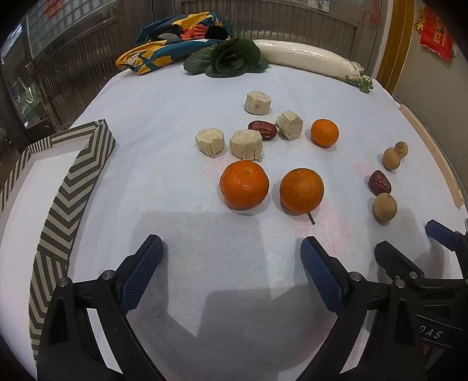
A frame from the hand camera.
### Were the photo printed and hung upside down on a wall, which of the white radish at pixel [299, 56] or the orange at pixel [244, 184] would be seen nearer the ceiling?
the orange

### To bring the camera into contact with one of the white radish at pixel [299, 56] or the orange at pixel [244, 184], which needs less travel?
the orange

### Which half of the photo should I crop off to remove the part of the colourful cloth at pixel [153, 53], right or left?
left

